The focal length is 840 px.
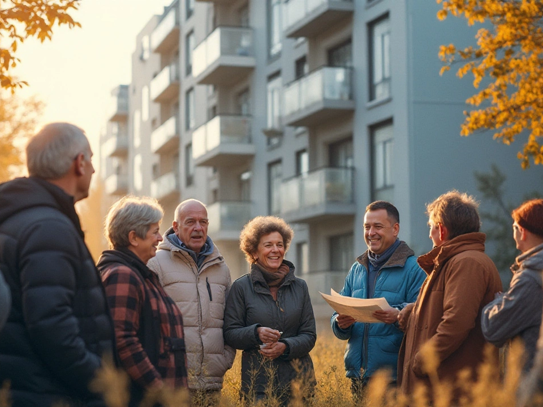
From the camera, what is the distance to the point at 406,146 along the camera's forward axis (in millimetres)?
21583

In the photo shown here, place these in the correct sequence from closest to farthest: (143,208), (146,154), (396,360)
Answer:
1. (143,208)
2. (396,360)
3. (146,154)

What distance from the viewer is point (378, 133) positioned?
23.2 meters

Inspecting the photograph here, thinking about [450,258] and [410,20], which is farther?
[410,20]

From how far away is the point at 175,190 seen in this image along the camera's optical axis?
39.8 m

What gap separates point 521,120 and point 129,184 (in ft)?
136

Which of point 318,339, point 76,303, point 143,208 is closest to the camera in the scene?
point 76,303

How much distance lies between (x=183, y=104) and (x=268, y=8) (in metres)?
9.78

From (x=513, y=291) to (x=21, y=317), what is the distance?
2374 millimetres

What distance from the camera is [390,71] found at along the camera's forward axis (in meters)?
22.4

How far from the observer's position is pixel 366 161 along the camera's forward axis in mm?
23455

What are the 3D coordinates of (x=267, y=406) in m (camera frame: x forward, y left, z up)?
(5.18, 0.03, -1.25)

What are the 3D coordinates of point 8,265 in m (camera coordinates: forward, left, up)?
(3.36, 1.04, -0.25)

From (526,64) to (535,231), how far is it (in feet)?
35.3

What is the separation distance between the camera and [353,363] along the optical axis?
6241mm

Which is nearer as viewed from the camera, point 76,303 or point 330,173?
point 76,303

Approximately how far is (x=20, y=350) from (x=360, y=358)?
3349mm

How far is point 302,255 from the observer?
2768cm

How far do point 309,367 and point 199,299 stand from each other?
2.97 feet

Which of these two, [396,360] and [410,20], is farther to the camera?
[410,20]

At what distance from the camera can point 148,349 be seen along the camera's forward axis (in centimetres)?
418

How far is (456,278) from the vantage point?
5.00m

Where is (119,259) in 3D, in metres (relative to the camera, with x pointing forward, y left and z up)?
(4.31, 0.78, -0.28)
